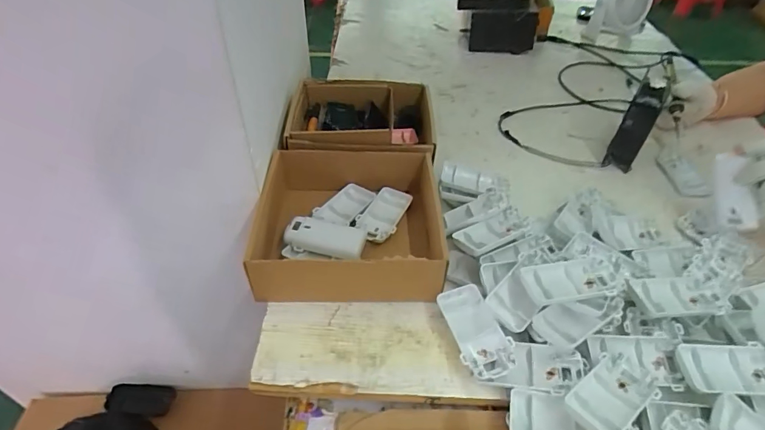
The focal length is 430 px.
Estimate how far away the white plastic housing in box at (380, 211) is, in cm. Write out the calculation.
Edge pixels: (408, 194), (367, 240)
True size ≈ 8.1 cm
Size in the image = √((408 − 367)² + (240 − 194)²) = 62 px
Distance from the camera = focal length × true size / size in the image = 430 × 8.1 / 62 = 56.2 cm
